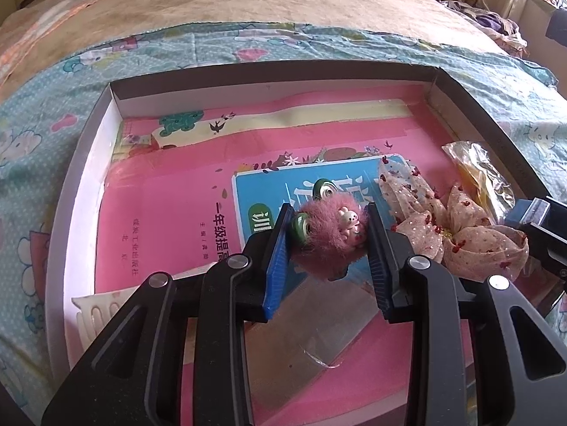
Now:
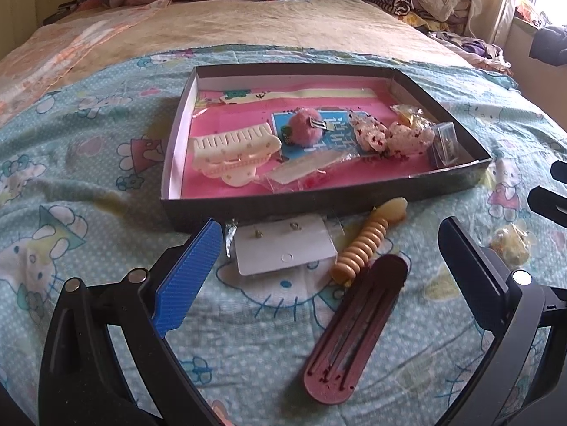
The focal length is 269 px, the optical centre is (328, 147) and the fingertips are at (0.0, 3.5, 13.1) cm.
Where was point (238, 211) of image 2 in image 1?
out of view
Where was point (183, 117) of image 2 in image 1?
[82, 188]
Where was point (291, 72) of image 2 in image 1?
[271, 77]
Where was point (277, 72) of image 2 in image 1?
[248, 79]
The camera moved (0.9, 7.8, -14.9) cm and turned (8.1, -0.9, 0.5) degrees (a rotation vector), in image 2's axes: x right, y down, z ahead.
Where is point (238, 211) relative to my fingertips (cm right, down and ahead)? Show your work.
Same point in image 1: out of view, so can't triangulate
Depth: about 16.6 cm
Right of the camera: about -5.9 cm
Down from the camera: about 4.2 cm
Offset = (right, down, depth) - fingertips = (-5.9, 4.2, 16.6) - (0.0, 3.5, 13.1) = (-5.9, 0.7, 3.5) cm
If I closed now, would that point be between the fingertips? no
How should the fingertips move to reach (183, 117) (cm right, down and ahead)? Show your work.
Same point in image 1: (82, 188)
Lens distortion: too large to triangulate
Depth: about 24.3 cm
Right of the camera: about -14.7 cm
Down from the camera: about -3.0 cm
Offset = (right, down, depth) - fingertips = (-14.7, -3.0, 24.3) - (0.0, 3.5, 13.1) = (-14.7, -6.5, 11.2) cm
If I closed now, would that point be between the fingertips? no
